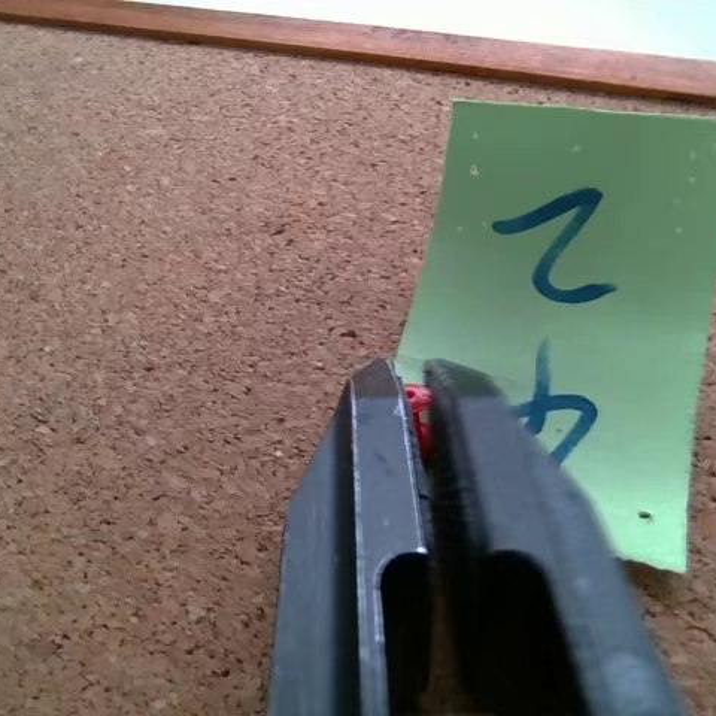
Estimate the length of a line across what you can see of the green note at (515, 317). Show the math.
Real size ≈ 5.2 cm
Edge pixels: (413, 302), (705, 346)
Apparent size = √((705 - 413)² + (346 - 302)²) = 295 px
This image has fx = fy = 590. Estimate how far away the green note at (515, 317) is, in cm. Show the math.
Distance from the camera = focal length · real size / apparent size = 590 · 5.2 / 295 = 10.4 cm
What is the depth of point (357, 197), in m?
0.138
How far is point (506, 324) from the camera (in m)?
0.107
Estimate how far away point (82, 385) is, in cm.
11.3
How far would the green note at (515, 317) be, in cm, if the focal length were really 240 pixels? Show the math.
Distance from the camera = focal length · real size / apparent size = 240 · 5.2 / 295 = 4.2 cm
